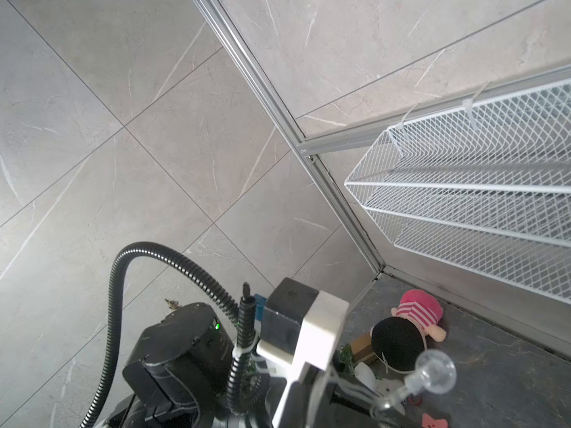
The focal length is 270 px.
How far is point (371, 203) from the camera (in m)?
0.379
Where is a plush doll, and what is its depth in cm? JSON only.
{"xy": [400, 333], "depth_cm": 54.8}
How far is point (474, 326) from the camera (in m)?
0.548
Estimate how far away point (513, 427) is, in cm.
41.3
